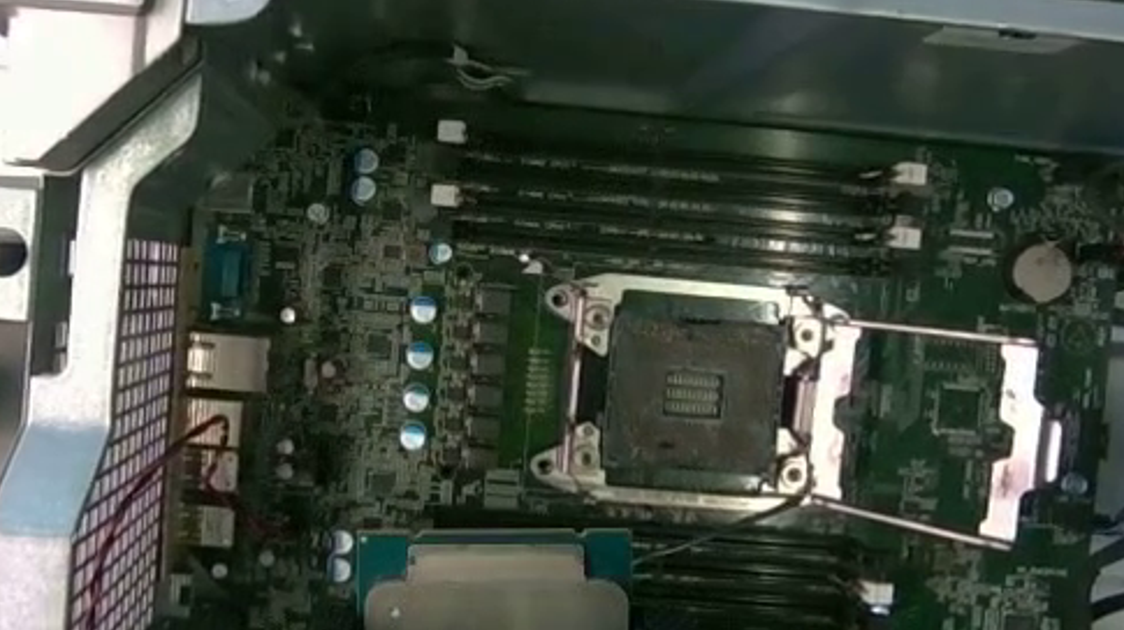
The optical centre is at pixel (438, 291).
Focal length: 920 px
**Question:** Please state where the bare socket is relative to the camera as three numbers (x, y, z) in centimeters, using axes x right, y down, z forward.
**Answer:** [8.4, 3.5, 30.6]

